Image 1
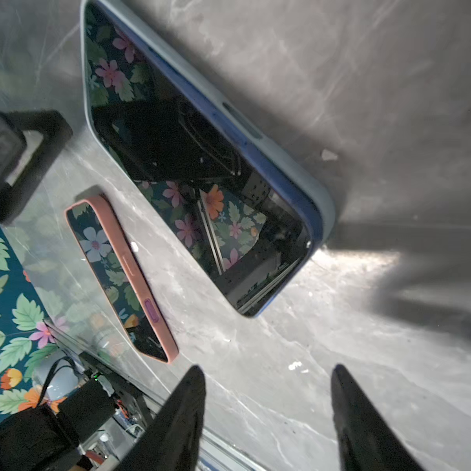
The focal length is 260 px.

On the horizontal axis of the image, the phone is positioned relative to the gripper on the left.
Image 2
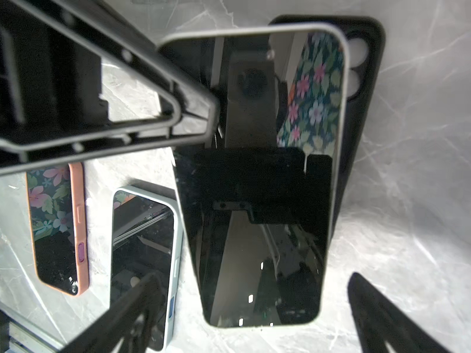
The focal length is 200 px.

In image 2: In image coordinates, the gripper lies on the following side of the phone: right.
